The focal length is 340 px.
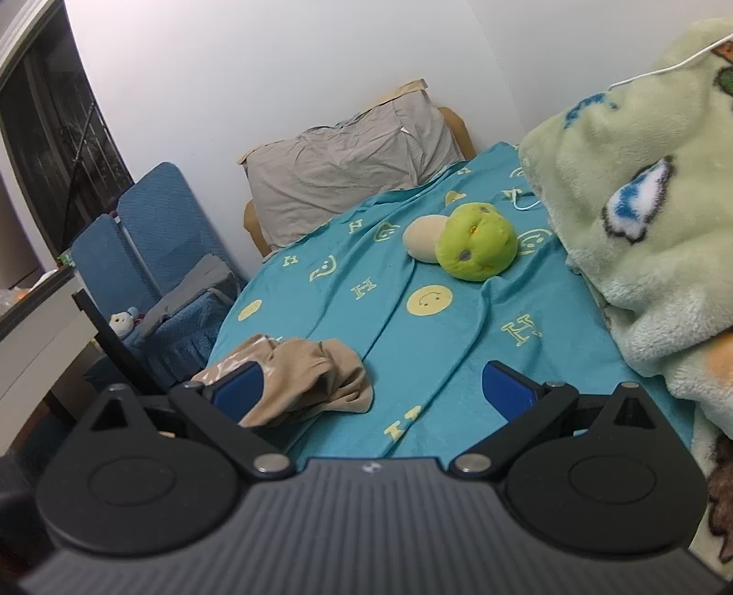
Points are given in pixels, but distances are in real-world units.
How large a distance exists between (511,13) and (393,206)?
2.462 ft

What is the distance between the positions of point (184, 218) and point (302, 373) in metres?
1.236

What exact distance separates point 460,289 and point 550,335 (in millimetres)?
166

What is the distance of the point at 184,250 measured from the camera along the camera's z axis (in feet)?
4.351

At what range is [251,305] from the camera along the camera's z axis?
0.789 meters

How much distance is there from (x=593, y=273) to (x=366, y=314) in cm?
34.2

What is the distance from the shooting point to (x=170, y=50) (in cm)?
94.5

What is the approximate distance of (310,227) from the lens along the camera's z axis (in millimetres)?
1062

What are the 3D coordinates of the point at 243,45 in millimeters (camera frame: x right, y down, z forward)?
(-466, -935, 969)

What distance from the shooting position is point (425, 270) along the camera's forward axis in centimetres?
56.3

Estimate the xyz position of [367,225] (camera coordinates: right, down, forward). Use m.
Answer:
(0.002, -0.179, 0.840)

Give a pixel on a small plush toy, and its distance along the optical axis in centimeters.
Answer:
[121, 322], 121.1 centimeters

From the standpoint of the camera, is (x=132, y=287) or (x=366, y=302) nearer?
(x=366, y=302)

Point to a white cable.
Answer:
(701,52)

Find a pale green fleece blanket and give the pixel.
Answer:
[645,204]

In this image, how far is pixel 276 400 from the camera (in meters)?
0.329

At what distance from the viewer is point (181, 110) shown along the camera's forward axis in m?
1.080

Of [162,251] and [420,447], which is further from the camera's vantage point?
[162,251]

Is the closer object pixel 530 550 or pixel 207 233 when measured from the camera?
pixel 530 550

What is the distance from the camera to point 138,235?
49.82 inches
